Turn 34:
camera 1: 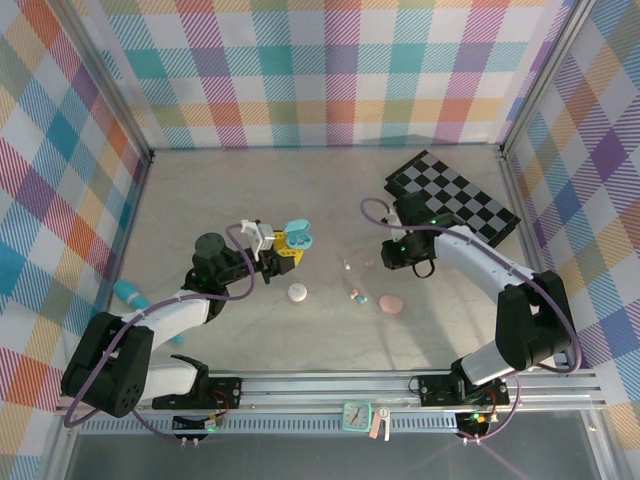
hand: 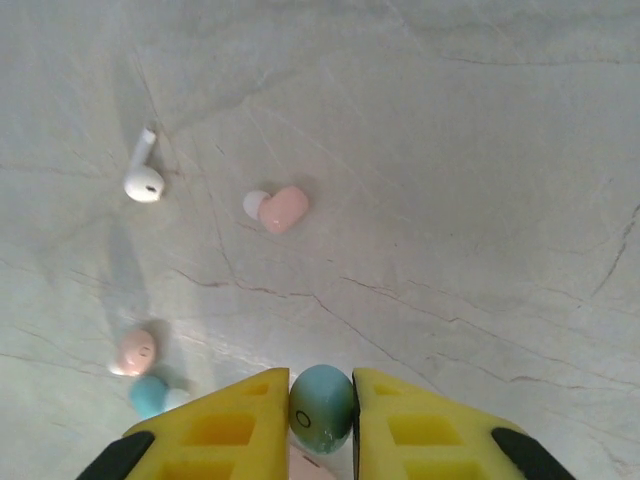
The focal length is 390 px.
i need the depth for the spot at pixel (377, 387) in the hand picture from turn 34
~0.079 meters

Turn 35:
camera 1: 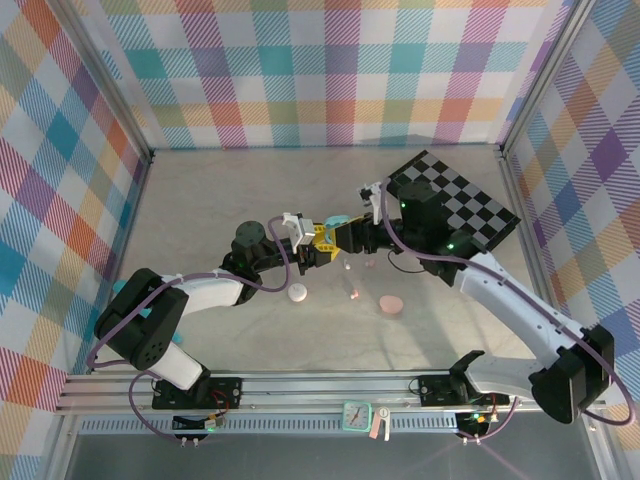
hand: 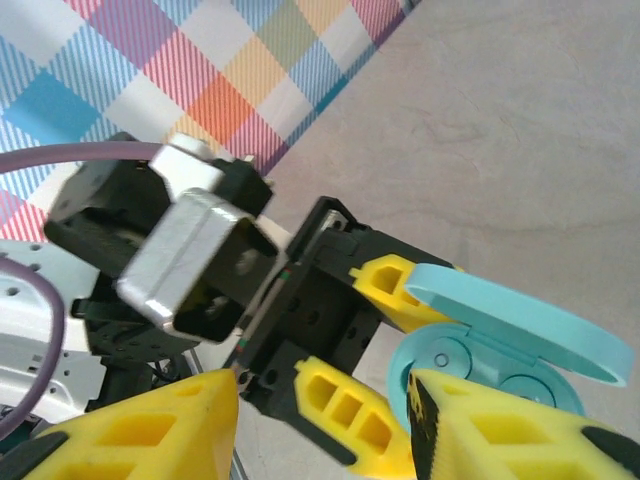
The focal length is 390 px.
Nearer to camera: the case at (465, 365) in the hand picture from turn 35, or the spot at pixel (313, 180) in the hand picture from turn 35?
The case at (465, 365) in the hand picture from turn 35

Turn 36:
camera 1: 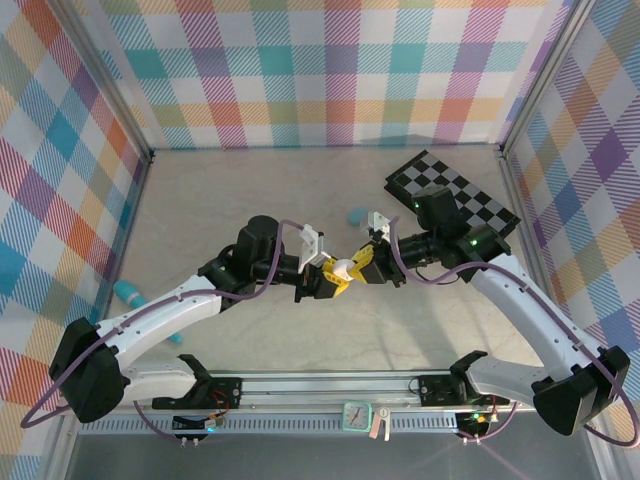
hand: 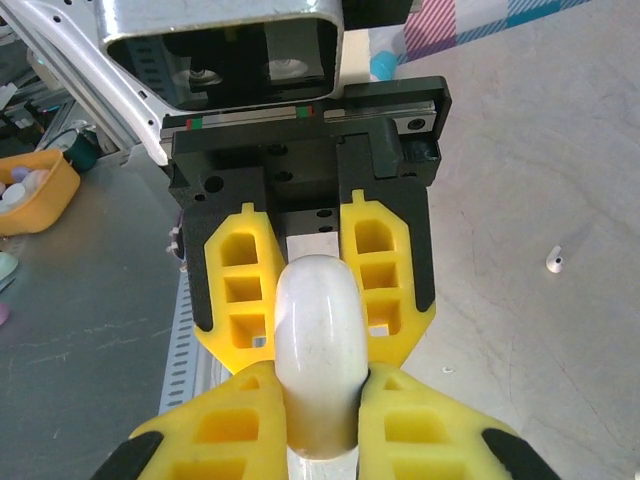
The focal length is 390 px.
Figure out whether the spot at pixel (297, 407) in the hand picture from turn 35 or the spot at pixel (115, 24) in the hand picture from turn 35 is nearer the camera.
The spot at pixel (297, 407) in the hand picture from turn 35

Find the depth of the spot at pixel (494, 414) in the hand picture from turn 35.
~0.069 meters

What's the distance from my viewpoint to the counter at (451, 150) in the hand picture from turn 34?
~0.157 meters

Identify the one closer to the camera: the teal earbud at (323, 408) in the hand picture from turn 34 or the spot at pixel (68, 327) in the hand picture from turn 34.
The teal earbud at (323, 408) in the hand picture from turn 34

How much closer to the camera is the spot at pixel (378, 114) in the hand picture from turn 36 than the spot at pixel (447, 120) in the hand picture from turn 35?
0.391 meters

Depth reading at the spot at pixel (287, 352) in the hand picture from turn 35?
~0.154 meters

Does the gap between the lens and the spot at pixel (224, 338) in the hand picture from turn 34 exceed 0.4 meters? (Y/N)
N

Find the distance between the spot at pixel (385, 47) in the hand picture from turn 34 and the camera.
~0.157 meters

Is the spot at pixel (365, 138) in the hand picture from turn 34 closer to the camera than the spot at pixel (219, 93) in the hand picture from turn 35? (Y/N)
Y

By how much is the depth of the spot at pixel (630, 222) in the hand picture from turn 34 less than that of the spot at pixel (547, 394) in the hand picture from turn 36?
0.169 meters

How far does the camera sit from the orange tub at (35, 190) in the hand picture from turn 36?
~0.693 meters

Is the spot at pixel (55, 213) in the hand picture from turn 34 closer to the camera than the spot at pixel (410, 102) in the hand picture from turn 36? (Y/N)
N

